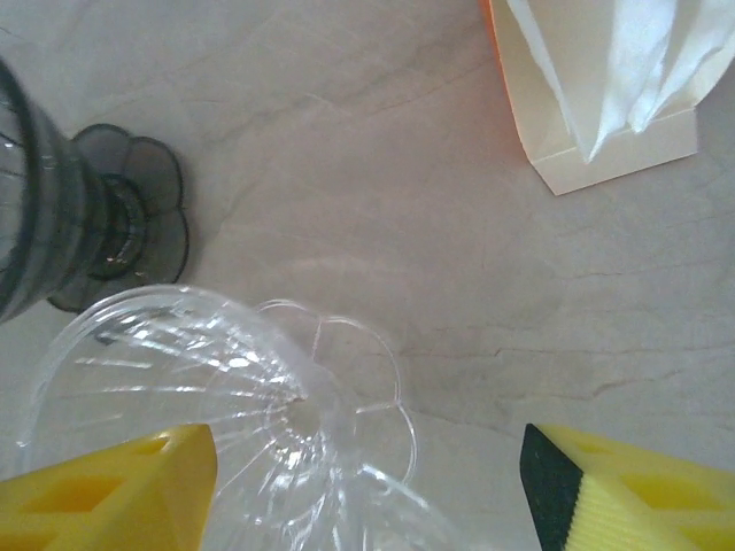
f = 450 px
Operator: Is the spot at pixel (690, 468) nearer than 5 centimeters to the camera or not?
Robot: No
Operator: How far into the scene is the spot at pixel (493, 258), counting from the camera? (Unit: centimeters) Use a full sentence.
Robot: The estimated depth of the spot at pixel (493, 258) from the camera is 16.7 centimeters.
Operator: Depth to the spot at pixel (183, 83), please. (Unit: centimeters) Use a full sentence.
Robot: From where the picture was taken, the spot at pixel (183, 83) is about 21.2 centimeters away.
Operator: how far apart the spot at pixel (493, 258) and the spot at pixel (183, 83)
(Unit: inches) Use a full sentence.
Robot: A straight line from the spot at pixel (493, 258) to the spot at pixel (183, 83) would be 6.5 inches long.
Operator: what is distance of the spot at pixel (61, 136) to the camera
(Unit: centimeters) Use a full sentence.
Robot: In this image, the depth of the spot at pixel (61, 136) is roughly 14.8 centimeters.
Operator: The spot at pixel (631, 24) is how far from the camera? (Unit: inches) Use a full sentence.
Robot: The distance between the lens and the spot at pixel (631, 24) is 4.3 inches.
